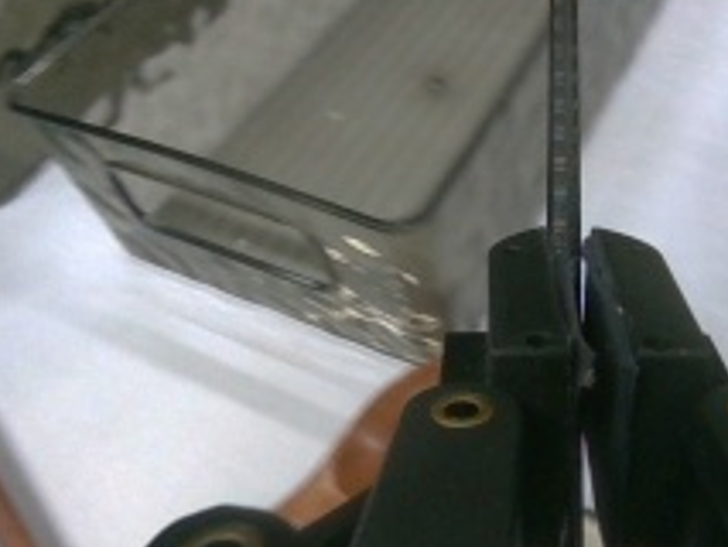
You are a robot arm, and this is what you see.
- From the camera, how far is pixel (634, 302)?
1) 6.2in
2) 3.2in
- 2
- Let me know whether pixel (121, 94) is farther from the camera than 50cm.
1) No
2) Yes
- 1
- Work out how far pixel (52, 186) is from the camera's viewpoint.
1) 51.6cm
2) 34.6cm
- 2
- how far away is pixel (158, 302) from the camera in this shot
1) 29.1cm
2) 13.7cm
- 1
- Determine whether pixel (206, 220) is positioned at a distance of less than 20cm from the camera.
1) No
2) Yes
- 1
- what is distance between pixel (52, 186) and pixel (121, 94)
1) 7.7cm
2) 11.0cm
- 1
